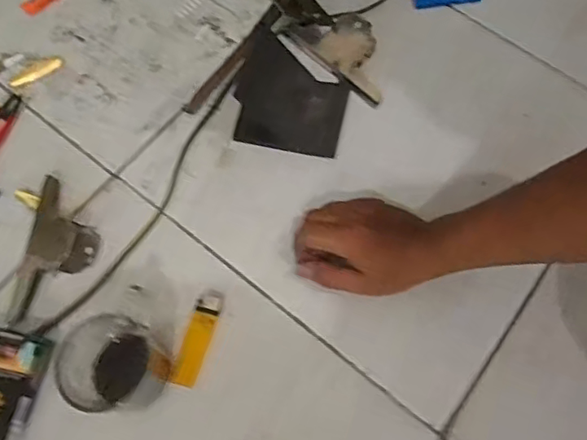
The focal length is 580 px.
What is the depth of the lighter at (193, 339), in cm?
52.1
